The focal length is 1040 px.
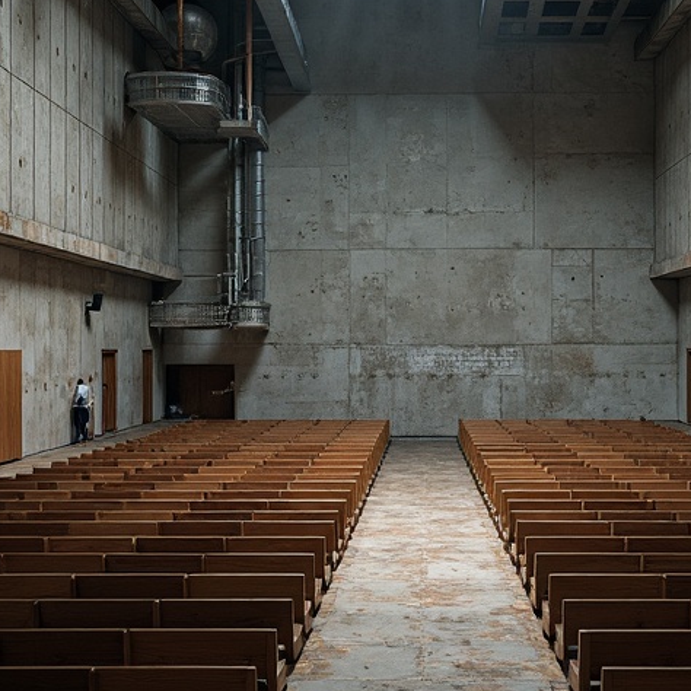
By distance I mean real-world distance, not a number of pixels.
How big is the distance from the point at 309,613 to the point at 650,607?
2669mm

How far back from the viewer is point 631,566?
689cm

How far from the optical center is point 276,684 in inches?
213

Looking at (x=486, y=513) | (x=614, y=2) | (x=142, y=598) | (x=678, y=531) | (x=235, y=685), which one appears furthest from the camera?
(x=614, y=2)

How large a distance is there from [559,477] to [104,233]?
40.5ft

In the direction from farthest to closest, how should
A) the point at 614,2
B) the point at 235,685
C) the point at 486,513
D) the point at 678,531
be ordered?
the point at 614,2, the point at 486,513, the point at 678,531, the point at 235,685

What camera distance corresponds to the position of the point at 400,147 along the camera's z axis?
26.2 metres

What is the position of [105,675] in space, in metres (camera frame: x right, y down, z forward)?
(-0.97, 1.34, 4.39)

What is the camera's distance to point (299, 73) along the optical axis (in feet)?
83.0

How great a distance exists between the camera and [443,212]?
2608 cm

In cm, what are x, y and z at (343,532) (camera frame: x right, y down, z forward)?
(-1, 182, 1025)

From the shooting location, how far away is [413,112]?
26.2 metres

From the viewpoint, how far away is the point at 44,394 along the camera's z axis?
1921cm

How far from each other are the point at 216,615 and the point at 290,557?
1.37m

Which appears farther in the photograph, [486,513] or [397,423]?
[397,423]

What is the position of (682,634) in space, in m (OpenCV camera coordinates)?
(1.60, 1.37, 4.89)

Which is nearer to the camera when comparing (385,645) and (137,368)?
(385,645)

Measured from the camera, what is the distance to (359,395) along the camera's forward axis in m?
26.4

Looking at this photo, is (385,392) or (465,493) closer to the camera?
(465,493)

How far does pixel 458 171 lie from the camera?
85.5ft

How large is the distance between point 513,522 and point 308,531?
2079 mm

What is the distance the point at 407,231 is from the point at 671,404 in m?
8.00

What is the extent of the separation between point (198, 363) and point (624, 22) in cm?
1389
